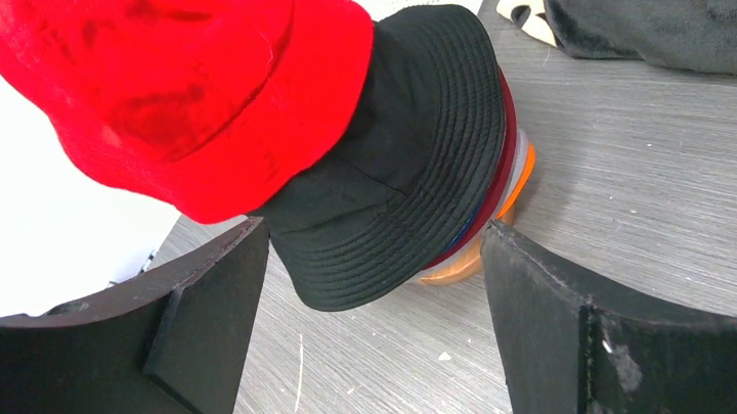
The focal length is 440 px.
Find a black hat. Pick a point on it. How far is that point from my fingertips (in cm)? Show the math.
Where the fingertips would meet: at (371, 227), depth: about 14.9 cm
Black hat: at (369, 214), depth: about 29.8 cm
Ahead = object depth - fingertip depth = 29.8 - 14.9 = 14.9 cm
Right of the fingertips: about -0.5 cm
Down from the fingertips: about 0.9 cm
Distance = sqrt(ahead^2 + right^2 + down^2) = sqrt(14.9^2 + (-0.5)^2 + 0.9^2) = 14.9 cm
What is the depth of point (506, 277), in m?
0.12
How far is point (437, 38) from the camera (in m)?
0.33
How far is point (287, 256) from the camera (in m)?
0.35
